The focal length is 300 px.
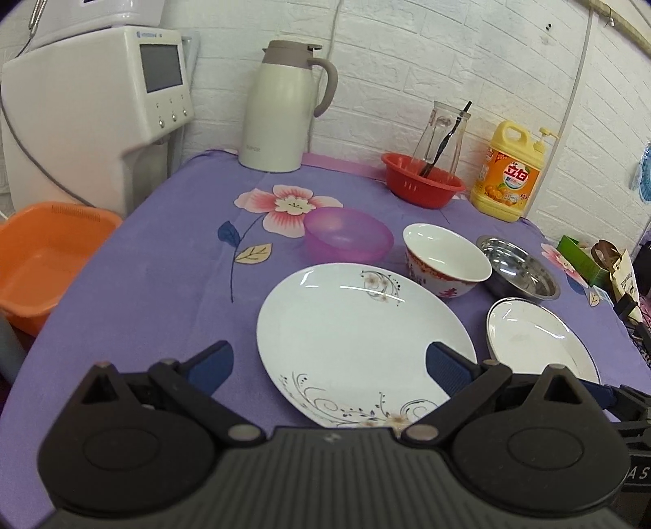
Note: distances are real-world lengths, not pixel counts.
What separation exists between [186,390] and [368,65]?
681 millimetres

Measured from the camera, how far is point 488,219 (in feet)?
2.077

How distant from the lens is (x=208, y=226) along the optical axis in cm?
34.6

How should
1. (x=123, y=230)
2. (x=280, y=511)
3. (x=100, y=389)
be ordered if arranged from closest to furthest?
1. (x=280, y=511)
2. (x=100, y=389)
3. (x=123, y=230)

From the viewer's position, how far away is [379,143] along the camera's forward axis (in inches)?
25.94

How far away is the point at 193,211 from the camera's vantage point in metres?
0.368

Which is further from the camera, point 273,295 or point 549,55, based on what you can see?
point 549,55

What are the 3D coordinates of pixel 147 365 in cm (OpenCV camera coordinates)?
(-13.9, 7.0, 18.5)

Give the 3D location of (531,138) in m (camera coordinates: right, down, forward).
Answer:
(0.487, -0.327, 0.585)

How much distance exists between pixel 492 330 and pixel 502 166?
488 millimetres

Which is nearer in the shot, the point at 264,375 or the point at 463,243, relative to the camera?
the point at 264,375

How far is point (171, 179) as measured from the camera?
0.432 m

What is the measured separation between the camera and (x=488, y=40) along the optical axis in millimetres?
493

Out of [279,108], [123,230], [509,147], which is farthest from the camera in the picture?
[509,147]

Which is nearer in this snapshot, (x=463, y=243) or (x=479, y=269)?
(x=479, y=269)

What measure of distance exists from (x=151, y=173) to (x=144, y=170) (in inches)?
1.60

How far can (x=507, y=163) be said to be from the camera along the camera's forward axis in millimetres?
582

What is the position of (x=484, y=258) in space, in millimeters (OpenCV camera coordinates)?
(180, -15, 338)

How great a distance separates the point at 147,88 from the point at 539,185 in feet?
3.217

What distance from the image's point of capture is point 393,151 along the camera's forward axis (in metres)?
0.670

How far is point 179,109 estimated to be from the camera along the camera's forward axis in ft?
1.591

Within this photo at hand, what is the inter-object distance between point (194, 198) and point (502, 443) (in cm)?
44.3

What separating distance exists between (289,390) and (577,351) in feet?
1.124
